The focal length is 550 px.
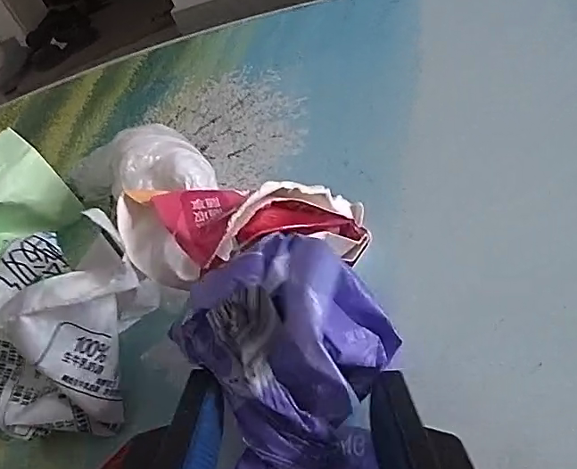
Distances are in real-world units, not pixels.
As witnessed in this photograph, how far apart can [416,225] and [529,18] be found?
0.12 metres

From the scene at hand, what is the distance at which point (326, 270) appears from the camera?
113 millimetres

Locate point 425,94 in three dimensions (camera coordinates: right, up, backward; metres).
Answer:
(0.053, 0.054, -0.202)

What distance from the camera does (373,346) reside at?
0.11m

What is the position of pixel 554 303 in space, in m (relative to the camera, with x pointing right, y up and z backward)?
(0.070, -0.018, -0.132)

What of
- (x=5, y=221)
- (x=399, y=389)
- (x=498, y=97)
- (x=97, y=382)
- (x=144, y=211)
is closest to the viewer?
(x=399, y=389)

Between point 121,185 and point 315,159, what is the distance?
0.232ft

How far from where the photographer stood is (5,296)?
0.450 ft

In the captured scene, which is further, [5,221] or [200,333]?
[5,221]

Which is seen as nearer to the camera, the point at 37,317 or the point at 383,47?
the point at 37,317

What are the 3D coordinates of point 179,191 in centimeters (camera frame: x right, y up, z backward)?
(-3.3, 1.3, -16.7)

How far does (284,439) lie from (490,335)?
6.1cm

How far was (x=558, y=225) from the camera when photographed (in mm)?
146

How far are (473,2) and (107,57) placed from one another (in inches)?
62.82

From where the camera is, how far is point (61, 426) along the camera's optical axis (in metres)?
0.15

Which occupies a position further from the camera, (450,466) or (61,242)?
(61,242)

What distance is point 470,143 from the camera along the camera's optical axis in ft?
0.59

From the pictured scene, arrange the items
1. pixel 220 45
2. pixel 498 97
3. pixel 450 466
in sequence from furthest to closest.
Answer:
pixel 220 45 > pixel 498 97 > pixel 450 466

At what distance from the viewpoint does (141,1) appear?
6.046 ft

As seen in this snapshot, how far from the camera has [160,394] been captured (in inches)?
6.30

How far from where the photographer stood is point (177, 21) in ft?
4.73

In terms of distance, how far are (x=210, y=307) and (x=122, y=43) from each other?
67.77 inches

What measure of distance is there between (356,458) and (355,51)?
0.19 metres
